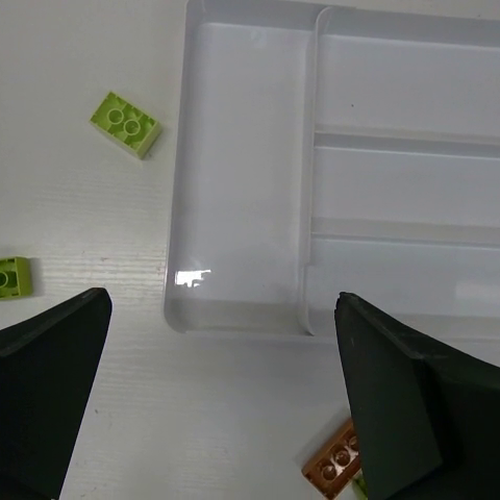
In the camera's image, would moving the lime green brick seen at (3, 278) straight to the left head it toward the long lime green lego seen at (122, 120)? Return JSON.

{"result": "no"}

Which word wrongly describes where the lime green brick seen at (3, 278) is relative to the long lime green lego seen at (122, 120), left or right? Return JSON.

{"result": "right"}

